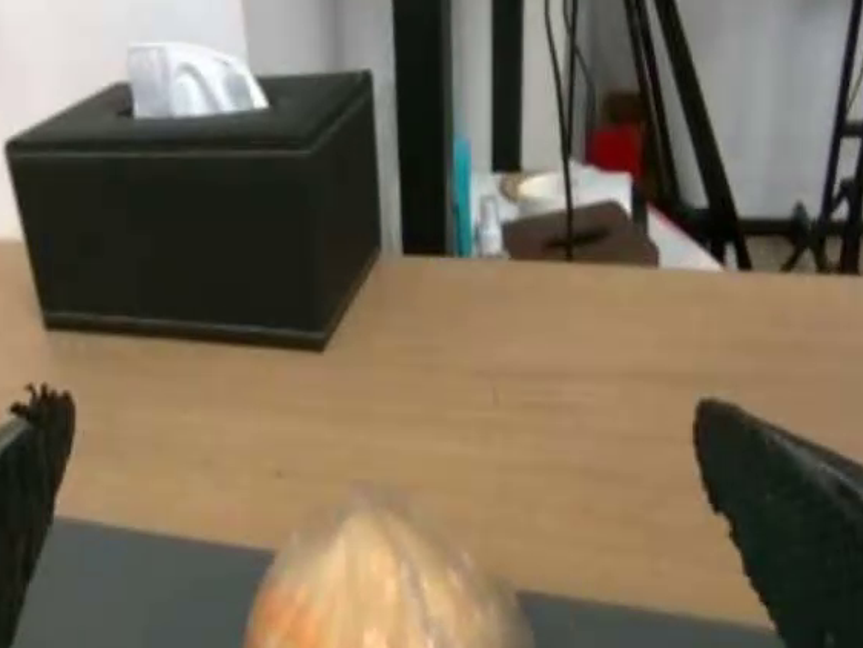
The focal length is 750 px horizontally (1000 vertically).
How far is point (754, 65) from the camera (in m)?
2.251
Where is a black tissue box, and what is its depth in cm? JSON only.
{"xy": [224, 228], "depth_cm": 41.4}
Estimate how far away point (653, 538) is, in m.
0.285
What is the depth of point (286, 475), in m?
0.341
